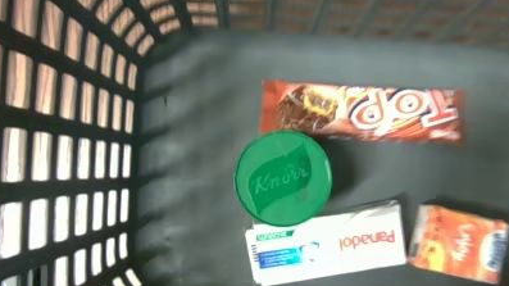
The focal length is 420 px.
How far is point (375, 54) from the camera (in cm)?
36.2
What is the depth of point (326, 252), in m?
0.335
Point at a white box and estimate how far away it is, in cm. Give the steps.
Pixel: (350, 241)
Opposite edges: (249, 256), (403, 232)
Size in the image = sqrt((403 - 249)^2 + (256 - 232)^2) = 156 px
Actual size ≈ 12.6 cm
Distance from the camera = focal length * actual size / size in the image = 420 * 12.6 / 156 = 33.9 cm
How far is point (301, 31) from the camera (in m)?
0.342
